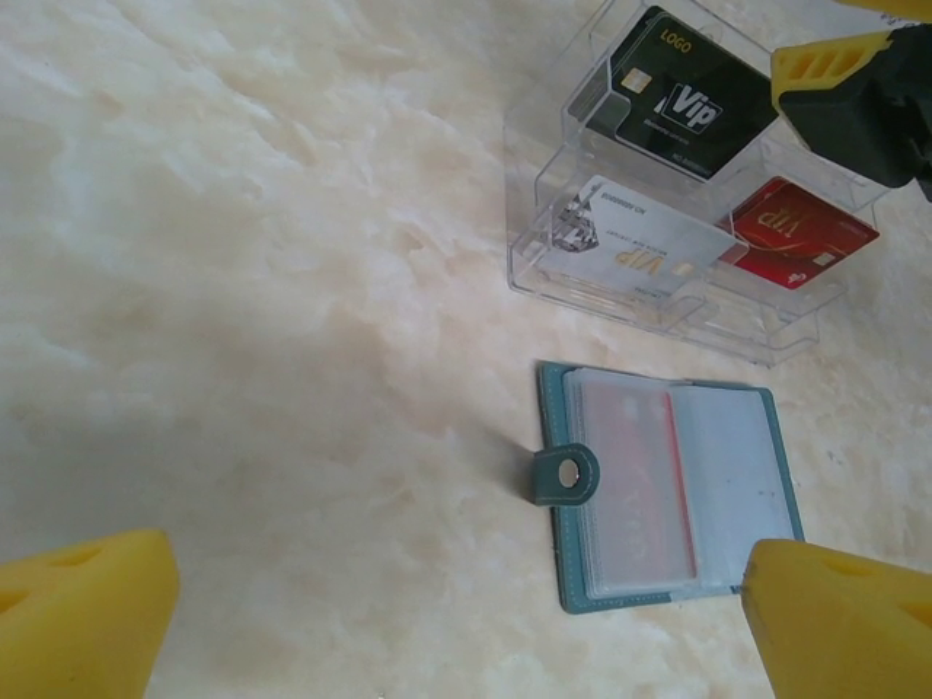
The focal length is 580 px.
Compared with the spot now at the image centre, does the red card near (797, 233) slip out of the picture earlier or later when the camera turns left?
Earlier.

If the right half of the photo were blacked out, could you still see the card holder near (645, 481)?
No.

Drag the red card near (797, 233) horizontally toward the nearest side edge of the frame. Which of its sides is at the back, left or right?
Left.

